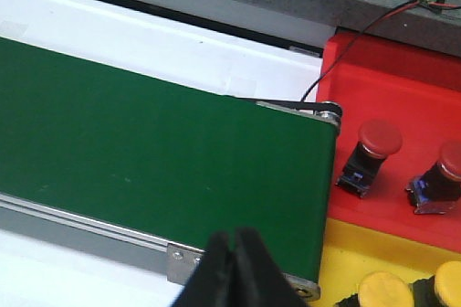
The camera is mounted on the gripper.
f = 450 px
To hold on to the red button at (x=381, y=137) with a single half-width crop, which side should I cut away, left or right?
left
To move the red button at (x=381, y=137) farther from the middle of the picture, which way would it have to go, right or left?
right
